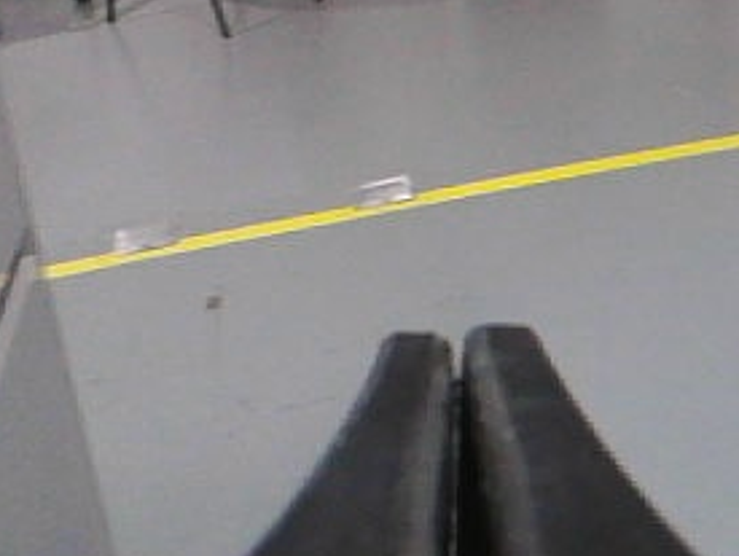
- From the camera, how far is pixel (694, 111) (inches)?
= 101.9
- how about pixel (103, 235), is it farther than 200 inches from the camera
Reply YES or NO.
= NO
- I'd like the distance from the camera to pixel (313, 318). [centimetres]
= 211.6
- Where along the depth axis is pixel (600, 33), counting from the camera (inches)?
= 122.1
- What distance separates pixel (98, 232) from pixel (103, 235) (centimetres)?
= 2.3
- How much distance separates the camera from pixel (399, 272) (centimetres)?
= 219.8
